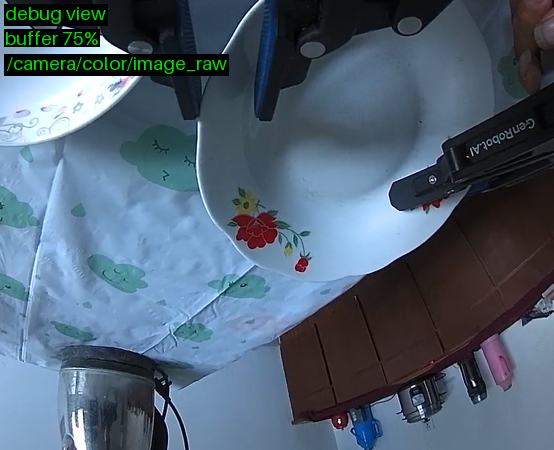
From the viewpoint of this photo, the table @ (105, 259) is 25 centimetres away.
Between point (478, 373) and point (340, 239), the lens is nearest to point (340, 239).
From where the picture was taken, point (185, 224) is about 23 centimetres away.
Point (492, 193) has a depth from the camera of 148 centimetres.
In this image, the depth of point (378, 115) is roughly 17 centimetres.
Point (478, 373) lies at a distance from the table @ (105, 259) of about 200 centimetres.
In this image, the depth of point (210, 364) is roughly 49 centimetres.
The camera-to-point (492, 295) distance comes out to 135 centimetres.
